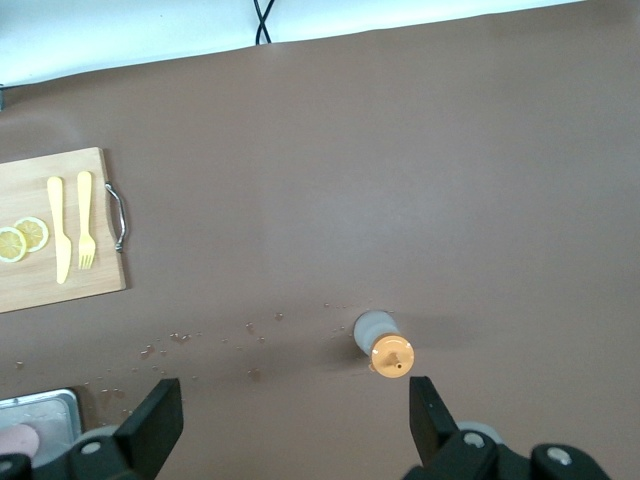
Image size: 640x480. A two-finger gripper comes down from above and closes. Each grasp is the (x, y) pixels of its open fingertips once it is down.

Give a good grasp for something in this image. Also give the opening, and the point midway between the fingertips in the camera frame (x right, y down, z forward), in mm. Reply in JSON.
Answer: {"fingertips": [[364, 368], [412, 334]], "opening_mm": 76, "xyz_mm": [86, 145, 507]}

